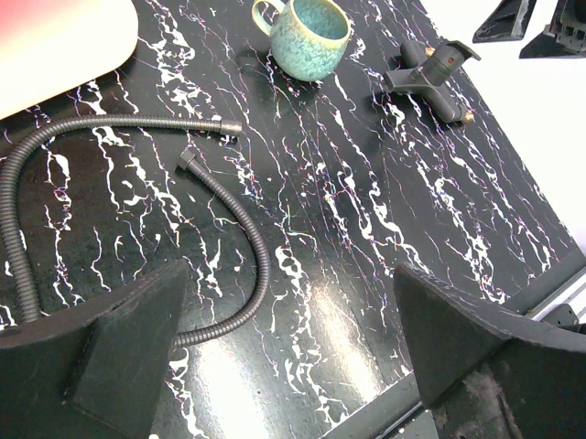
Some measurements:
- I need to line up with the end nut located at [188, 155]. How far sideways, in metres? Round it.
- Left: 0.12 metres
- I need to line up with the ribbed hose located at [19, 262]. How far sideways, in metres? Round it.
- Left: 0.24 metres
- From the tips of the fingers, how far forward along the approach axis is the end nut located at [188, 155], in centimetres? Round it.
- 24 centimetres
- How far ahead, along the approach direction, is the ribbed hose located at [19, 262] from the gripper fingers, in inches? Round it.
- 4 inches
